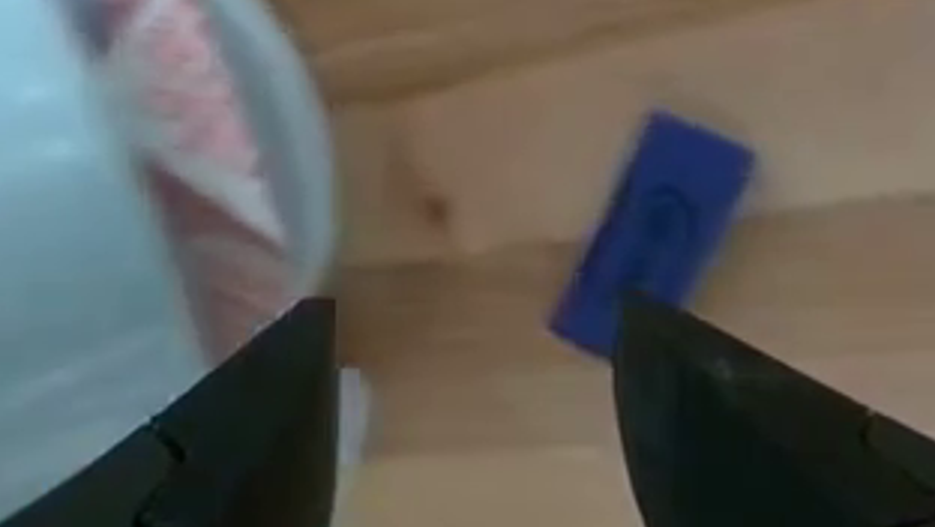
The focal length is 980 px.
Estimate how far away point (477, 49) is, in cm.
17.7
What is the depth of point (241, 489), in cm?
6.5
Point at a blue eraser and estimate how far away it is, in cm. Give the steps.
Location: (690, 169)
Edges: (603, 218), (703, 266)
Apparent size = √((703 - 603)² + (266 - 218)²) = 111 px
Actual size ≈ 1.9 cm
Distance from the camera = focal length · actual size / apparent size = 980 · 1.9 / 111 = 16.8 cm
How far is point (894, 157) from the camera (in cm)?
15.3
